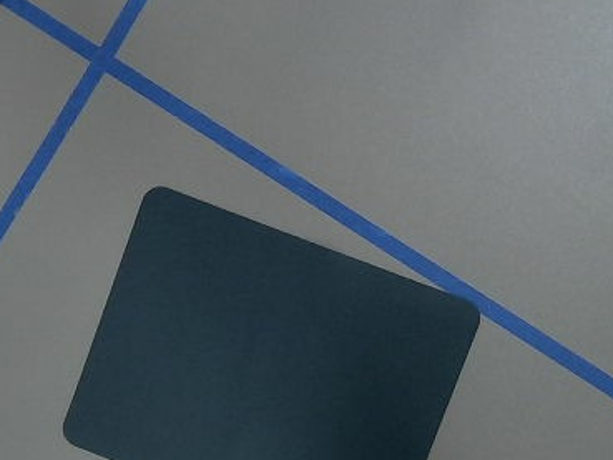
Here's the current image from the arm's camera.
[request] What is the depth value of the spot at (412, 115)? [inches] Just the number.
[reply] 17.6
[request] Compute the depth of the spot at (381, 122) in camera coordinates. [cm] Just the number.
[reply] 44.7
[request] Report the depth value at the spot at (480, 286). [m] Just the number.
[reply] 0.444
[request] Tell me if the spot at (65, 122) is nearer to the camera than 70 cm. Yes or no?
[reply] yes
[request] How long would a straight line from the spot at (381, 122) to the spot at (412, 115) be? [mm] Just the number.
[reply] 18
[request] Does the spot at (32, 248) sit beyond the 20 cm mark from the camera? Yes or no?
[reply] yes
